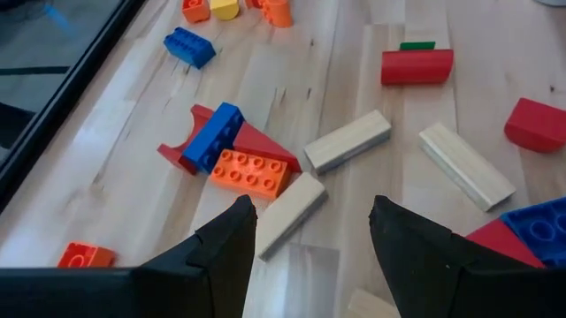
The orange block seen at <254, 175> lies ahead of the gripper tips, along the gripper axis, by 5.0 inches.
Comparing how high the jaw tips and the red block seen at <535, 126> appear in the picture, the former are lower.
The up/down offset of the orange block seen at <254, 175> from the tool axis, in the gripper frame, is 1.5 inches down.
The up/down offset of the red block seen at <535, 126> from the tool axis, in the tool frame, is 0.3 inches up.
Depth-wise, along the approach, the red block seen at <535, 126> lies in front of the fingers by 4.5 inches.
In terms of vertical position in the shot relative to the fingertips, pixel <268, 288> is further down.
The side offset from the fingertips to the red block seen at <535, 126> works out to 7.0 inches right.
